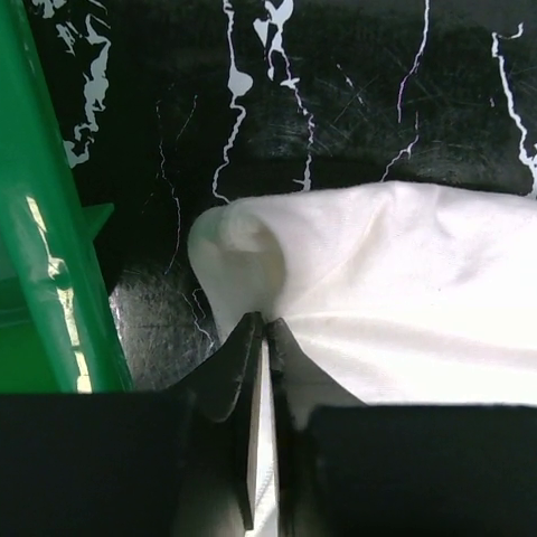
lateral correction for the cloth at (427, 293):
5.7 centimetres right
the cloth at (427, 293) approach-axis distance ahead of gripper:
1.1 centimetres
